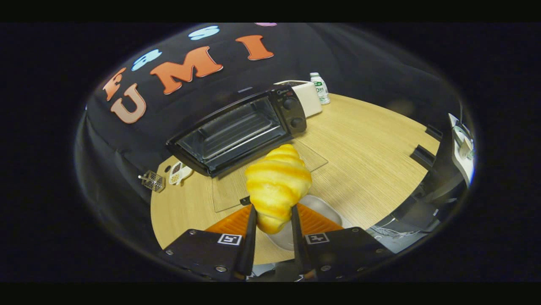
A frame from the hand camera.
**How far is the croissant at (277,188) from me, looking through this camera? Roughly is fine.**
About 13 cm.

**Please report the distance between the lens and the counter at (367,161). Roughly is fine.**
About 27 cm.

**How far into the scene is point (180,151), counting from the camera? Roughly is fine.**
About 30 cm.

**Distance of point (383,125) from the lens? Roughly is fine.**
About 33 cm.

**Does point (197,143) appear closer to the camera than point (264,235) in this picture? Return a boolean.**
False

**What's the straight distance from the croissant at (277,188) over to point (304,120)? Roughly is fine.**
About 30 cm.

